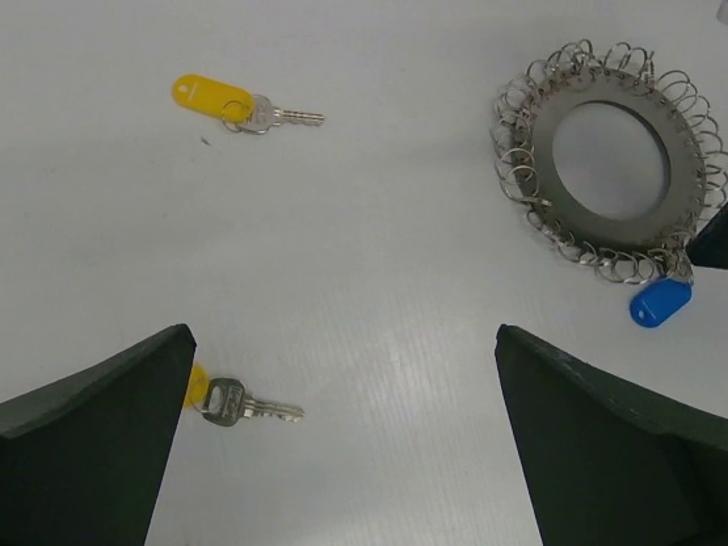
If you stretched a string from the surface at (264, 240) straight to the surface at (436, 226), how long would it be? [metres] About 0.103 metres
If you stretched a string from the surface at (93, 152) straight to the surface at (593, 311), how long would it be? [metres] About 0.311 metres
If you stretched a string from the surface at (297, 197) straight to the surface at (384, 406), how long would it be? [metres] About 0.130 metres
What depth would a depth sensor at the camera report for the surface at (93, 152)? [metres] About 0.285 metres
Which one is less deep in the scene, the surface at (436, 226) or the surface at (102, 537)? The surface at (102, 537)
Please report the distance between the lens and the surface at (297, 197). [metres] About 0.302 metres
